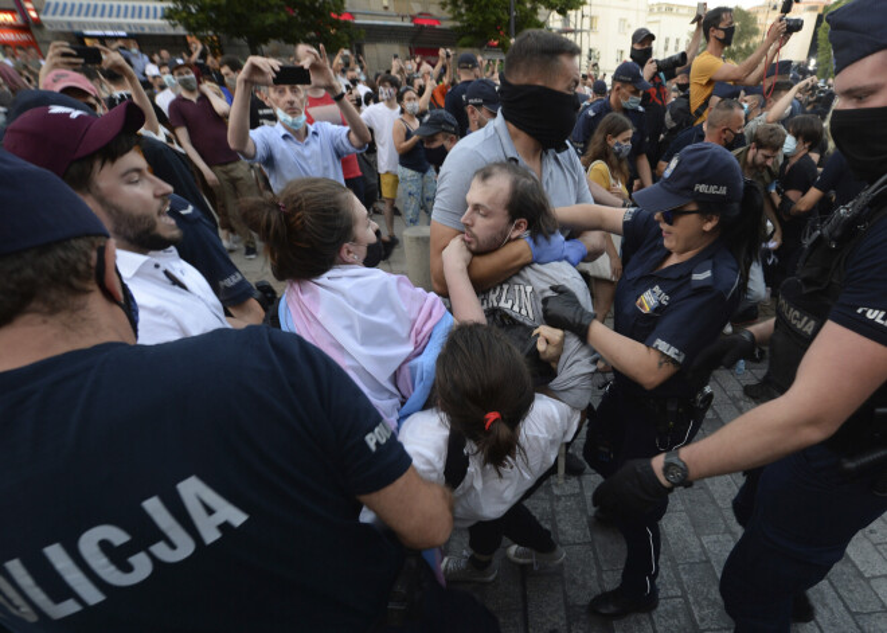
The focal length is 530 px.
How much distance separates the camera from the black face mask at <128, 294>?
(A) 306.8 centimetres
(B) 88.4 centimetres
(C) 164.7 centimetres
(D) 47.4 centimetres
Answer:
(B) 88.4 centimetres
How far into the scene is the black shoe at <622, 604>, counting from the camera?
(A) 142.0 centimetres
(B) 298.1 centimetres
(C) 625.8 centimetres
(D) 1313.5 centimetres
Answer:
(A) 142.0 centimetres
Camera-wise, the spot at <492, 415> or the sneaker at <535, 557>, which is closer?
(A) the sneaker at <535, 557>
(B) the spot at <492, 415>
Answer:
(B) the spot at <492, 415>
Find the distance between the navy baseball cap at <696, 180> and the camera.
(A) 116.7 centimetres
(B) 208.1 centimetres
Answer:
(A) 116.7 centimetres
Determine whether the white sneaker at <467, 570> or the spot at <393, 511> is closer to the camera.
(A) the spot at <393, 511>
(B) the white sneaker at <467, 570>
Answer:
(A) the spot at <393, 511>
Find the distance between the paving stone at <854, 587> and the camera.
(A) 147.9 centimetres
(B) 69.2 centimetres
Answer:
(A) 147.9 centimetres
